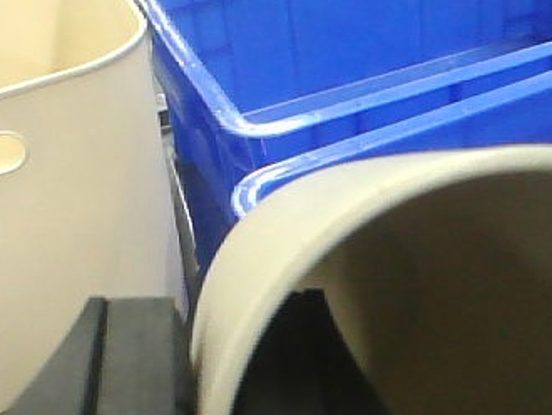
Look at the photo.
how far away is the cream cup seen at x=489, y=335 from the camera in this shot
6.5 inches
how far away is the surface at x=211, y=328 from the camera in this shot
4.3 inches
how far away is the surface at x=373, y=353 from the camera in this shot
7.4 inches
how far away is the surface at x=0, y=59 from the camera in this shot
28.6 inches
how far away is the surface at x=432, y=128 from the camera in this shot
17.8 inches
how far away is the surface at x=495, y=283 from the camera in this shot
6.3 inches
